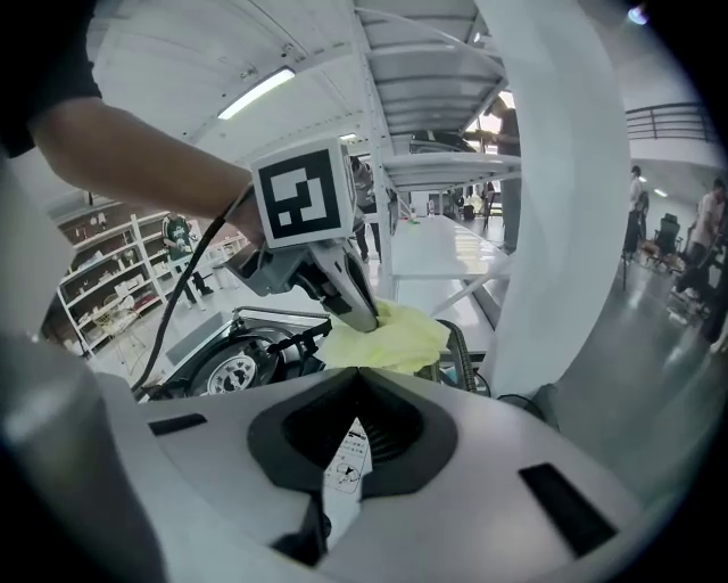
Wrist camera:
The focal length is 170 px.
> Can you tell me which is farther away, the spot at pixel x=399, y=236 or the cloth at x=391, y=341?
I'd go with the spot at pixel x=399, y=236.
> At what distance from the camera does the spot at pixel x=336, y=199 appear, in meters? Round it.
It's 0.10 m away.
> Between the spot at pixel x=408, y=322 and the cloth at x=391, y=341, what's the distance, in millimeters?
Around 31 mm, point to point.
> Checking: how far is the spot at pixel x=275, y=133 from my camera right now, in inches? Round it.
About 112 in from the camera.
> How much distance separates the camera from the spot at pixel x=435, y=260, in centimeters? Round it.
Depth: 76 cm.
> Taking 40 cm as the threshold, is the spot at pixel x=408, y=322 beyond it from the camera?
no
